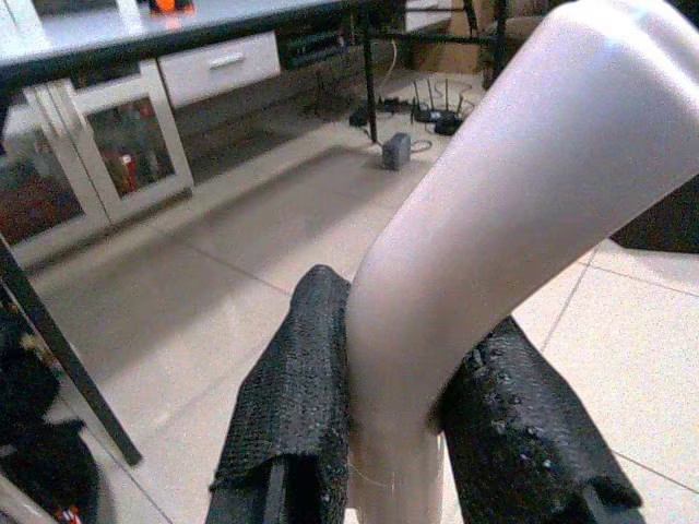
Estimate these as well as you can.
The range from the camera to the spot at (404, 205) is 6.8 cm.
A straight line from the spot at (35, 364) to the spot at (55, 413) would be 10.8 cm long.
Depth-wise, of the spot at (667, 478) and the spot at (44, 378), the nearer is the spot at (667, 478).
